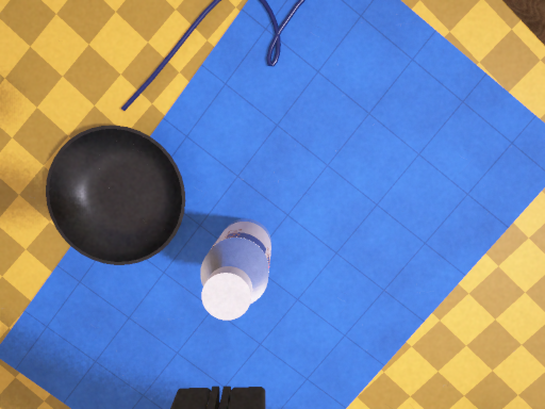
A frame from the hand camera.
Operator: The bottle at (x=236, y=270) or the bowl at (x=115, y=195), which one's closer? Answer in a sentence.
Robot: The nearer one is the bottle.
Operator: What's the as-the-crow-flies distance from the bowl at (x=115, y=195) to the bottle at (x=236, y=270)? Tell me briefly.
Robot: Close to 0.178 meters.
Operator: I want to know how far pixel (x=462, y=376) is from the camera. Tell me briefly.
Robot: Close to 0.375 meters.
